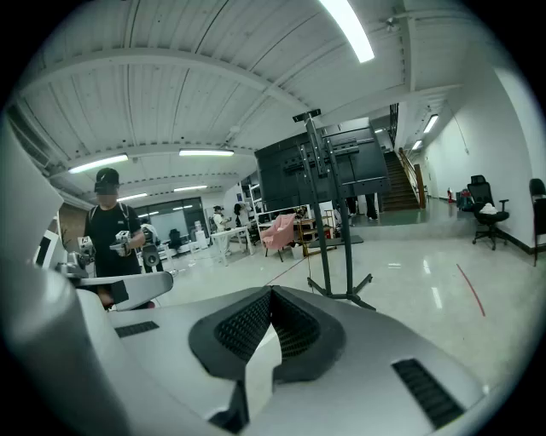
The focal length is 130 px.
Prompt: What's the straight distance from the surface at x=188, y=163 over to the surface at x=225, y=150? Give it in cm.
Response: About 143 centimeters.

Prompt: Work out how far the surface at x=333, y=205 is from the camera's viewpoint. Give it in cm.
Response: About 288 centimeters.

Prompt: The surface at x=188, y=163 — depth? Give it in cm.
Response: About 303 centimeters.

Prompt: What depth does the camera see the surface at x=200, y=174 at? Give it in cm.
Response: About 400 centimeters.

Prompt: The surface at x=176, y=261 and the surface at x=200, y=174: distance? Give it in cm.
Response: About 321 centimeters.

Prompt: Is the surface at x=225, y=150 less than 100 centimeters out from the lens?
Response: Nope.

